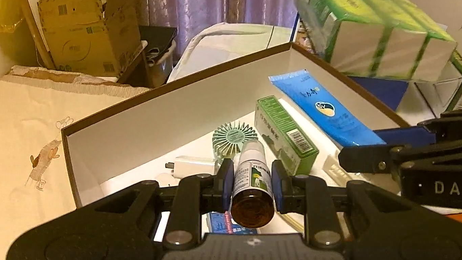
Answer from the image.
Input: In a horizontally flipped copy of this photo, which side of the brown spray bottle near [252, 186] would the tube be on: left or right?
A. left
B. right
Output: A
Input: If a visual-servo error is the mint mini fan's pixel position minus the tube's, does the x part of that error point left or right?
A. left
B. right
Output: A
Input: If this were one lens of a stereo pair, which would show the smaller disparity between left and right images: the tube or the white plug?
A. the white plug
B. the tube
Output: A
